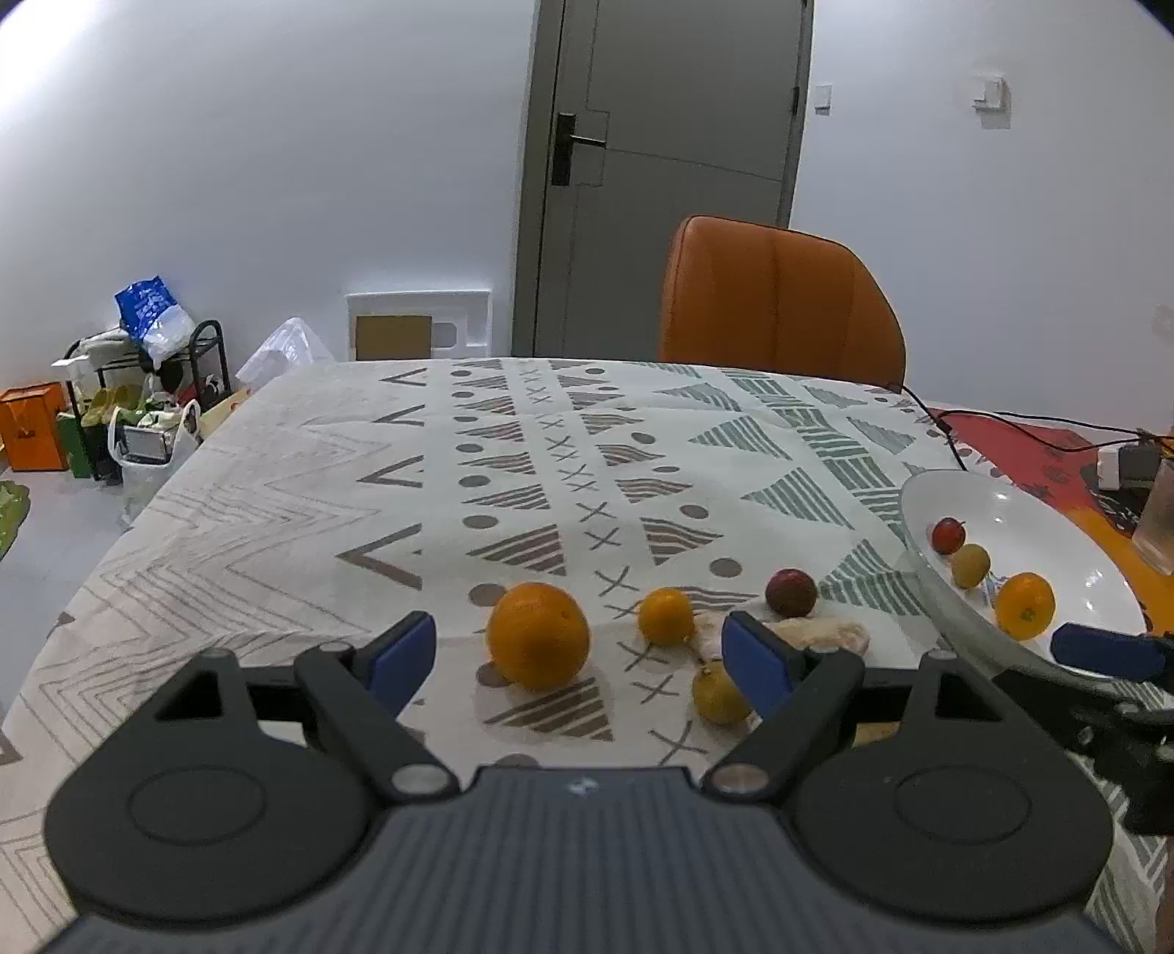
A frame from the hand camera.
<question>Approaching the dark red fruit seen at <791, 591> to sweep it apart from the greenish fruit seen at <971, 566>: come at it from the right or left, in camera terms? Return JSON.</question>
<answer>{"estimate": "right"}</answer>
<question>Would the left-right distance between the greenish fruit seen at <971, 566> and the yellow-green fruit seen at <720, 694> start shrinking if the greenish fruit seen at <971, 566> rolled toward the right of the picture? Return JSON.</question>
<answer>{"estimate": "no"}</answer>
